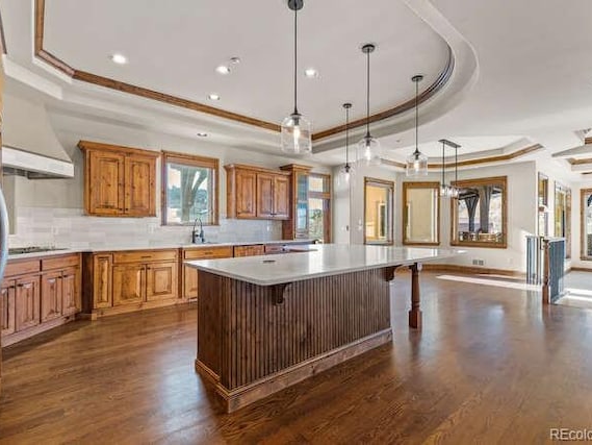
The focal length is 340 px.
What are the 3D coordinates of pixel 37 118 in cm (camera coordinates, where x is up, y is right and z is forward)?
(121, -300, 394)

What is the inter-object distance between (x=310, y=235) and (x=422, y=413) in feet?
18.5

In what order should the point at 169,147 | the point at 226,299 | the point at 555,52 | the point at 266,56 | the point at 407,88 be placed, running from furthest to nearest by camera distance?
the point at 169,147, the point at 407,88, the point at 266,56, the point at 555,52, the point at 226,299

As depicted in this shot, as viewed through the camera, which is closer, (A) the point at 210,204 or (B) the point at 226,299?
(B) the point at 226,299

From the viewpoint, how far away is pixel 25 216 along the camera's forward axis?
4.15 m

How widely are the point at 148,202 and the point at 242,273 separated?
3.49 m

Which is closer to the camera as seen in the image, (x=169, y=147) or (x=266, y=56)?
(x=266, y=56)

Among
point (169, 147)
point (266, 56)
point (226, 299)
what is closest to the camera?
point (226, 299)

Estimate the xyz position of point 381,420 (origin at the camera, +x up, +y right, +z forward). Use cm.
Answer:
(-122, 53, 209)

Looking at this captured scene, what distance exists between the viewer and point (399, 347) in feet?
10.8

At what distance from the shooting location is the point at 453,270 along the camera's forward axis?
8618mm

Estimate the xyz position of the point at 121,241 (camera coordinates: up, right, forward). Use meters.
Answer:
(-0.27, -2.56, 4.96)

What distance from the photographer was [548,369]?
2.82m

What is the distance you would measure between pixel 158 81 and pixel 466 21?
328cm

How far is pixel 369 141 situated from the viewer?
3.47m

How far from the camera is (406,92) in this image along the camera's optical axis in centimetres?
435

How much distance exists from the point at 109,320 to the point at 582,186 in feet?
38.9

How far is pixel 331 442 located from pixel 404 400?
70cm

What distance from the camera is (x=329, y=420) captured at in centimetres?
209

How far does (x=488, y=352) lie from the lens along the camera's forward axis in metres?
3.18

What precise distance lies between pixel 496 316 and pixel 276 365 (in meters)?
3.38

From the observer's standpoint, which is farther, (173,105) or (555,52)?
(173,105)

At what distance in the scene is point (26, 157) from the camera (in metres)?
3.37
